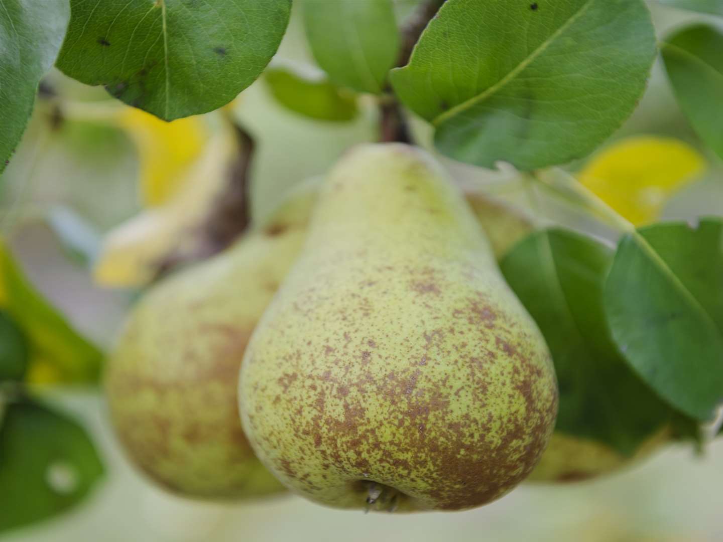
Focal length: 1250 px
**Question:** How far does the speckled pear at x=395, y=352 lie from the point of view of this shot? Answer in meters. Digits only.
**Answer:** 0.246

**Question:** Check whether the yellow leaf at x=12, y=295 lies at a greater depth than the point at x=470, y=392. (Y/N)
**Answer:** Y.

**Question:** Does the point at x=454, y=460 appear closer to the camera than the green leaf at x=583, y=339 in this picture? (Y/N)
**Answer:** Y.

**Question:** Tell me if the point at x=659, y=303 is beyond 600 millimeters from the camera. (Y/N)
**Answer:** N.

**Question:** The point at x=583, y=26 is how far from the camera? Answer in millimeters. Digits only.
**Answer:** 253

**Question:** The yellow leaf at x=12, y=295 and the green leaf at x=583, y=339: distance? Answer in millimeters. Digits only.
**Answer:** 158

